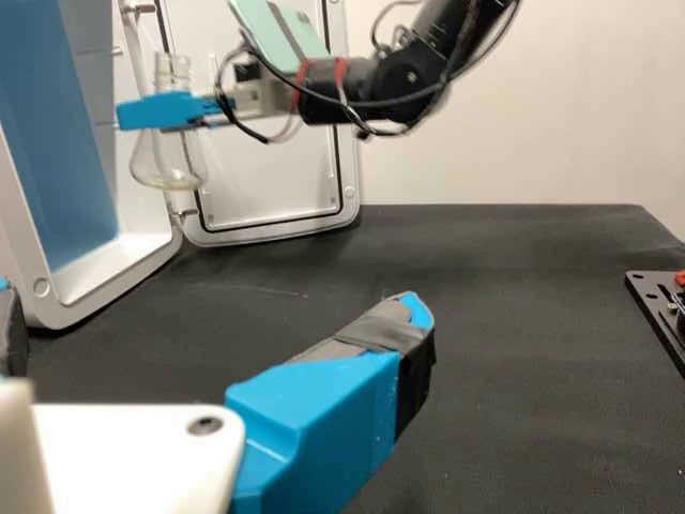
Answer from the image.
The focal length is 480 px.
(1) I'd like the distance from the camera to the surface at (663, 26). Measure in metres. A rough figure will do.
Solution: 0.66 metres
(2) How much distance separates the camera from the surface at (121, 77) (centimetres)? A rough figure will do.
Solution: 61 centimetres
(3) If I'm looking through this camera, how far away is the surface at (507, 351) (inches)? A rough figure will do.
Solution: 16 inches
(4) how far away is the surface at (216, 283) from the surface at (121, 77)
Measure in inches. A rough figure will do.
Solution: 11 inches
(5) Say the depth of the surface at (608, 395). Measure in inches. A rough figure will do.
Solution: 14 inches
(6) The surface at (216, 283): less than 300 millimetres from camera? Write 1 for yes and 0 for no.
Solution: 0
